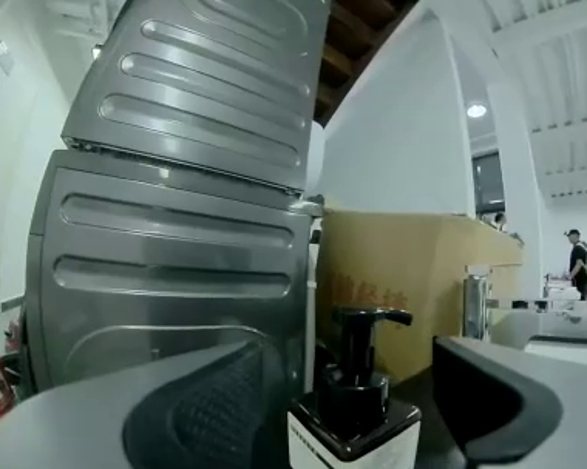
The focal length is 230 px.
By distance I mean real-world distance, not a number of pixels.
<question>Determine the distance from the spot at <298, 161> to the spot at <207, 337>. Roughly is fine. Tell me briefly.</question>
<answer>The distance is about 39 centimetres.</answer>
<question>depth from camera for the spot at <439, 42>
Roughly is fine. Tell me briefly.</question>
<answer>It's 100 centimetres away.</answer>
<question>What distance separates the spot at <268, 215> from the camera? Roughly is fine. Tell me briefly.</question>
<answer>Maybe 46 centimetres.</answer>
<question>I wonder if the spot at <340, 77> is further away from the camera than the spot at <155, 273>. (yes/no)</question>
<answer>Yes.</answer>
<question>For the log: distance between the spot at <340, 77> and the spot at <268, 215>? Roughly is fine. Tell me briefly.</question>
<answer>About 160 centimetres, straight-line.</answer>
